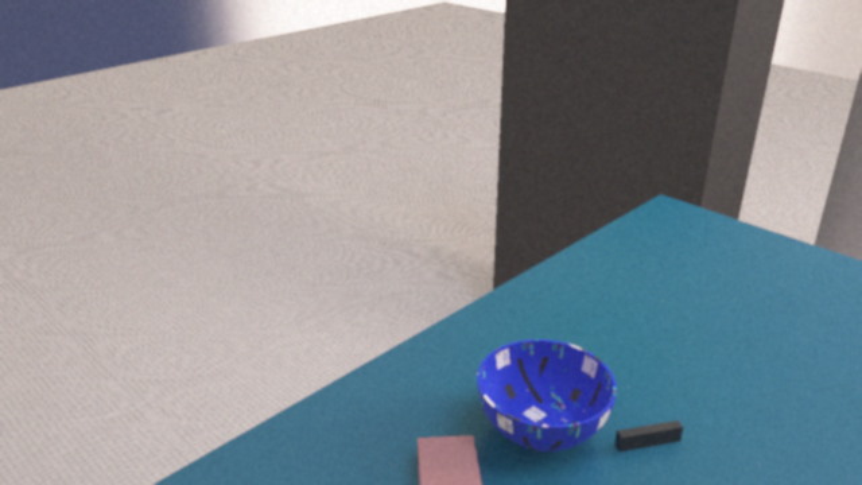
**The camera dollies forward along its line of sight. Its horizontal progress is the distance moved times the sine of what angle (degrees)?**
62

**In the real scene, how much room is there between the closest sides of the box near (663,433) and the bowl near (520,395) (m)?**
0.016

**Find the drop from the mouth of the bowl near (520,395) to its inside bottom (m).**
0.054

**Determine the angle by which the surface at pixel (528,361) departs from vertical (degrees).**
20

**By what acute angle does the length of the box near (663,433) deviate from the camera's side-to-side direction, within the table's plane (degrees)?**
13

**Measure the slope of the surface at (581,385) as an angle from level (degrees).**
58

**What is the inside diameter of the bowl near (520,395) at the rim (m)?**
0.122

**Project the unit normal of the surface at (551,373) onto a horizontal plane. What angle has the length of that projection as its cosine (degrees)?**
31

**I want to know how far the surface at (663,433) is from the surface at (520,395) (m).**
0.139

